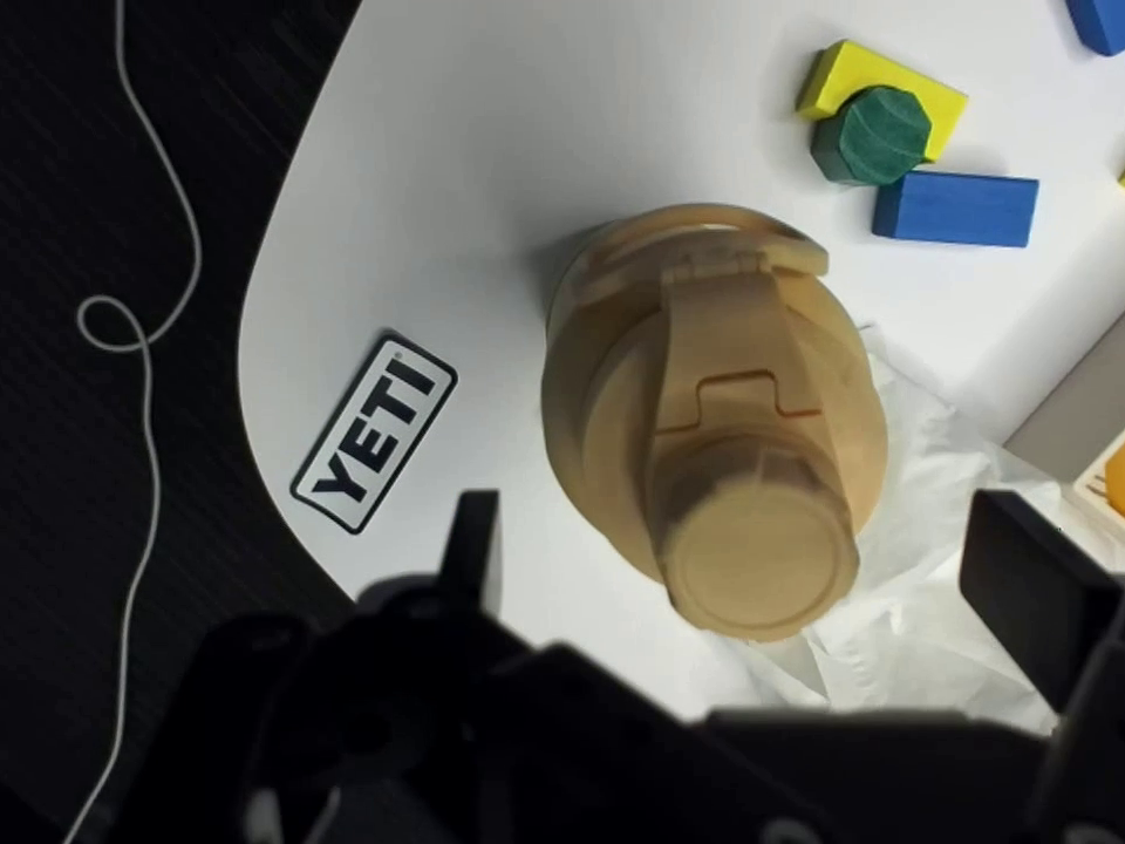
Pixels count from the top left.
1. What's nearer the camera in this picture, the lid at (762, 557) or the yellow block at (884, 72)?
the lid
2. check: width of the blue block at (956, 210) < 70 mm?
yep
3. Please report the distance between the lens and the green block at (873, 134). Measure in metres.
roughly 0.359 m
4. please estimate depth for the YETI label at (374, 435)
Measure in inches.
roughly 17.0 in
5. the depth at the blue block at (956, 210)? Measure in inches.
roughly 14.8 in
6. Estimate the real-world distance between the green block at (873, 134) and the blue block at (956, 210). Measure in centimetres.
roughly 5.3 cm
